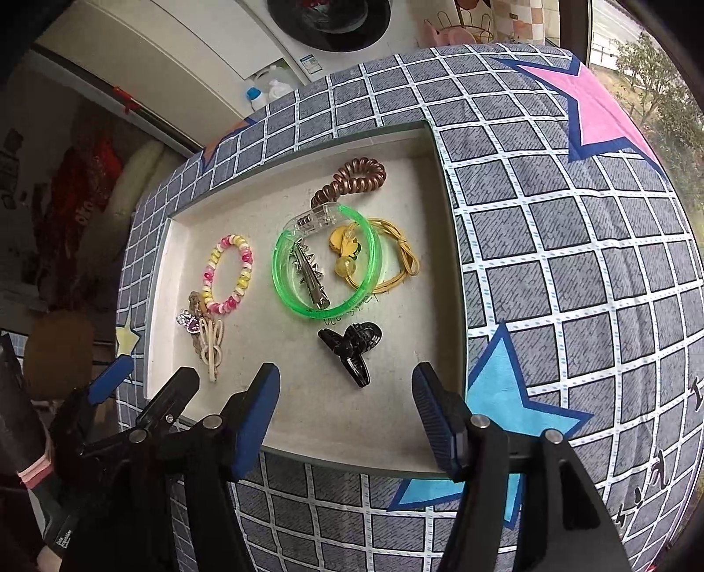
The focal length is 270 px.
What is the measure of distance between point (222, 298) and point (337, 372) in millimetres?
127

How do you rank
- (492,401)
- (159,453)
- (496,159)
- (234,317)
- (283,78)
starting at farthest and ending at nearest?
(283,78) > (234,317) > (496,159) > (492,401) > (159,453)

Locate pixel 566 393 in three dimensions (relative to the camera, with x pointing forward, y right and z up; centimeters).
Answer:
(11.0, 12.9, -5.4)

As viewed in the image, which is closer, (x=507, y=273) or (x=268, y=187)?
(x=507, y=273)

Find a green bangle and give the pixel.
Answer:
[282, 282]

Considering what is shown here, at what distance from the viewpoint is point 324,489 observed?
0.158 metres

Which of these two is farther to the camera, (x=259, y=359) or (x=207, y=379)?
(x=207, y=379)

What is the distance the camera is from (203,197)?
0.232m

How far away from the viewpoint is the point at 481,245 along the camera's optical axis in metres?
0.149

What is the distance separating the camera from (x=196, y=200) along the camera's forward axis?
0.774 ft

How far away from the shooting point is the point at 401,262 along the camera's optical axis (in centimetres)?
16.5

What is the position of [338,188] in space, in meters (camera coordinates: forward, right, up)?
(0.176, -0.004, 0.077)

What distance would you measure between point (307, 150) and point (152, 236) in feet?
1.038

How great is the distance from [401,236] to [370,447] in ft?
0.435

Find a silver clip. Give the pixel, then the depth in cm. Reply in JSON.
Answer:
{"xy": [310, 277], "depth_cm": 18.1}

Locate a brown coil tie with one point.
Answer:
(352,176)

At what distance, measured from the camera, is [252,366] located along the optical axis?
0.198m

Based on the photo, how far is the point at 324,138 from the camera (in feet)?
0.724

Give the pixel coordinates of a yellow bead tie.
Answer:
(346, 264)

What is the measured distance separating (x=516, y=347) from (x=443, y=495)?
101mm

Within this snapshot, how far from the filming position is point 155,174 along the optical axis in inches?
35.11
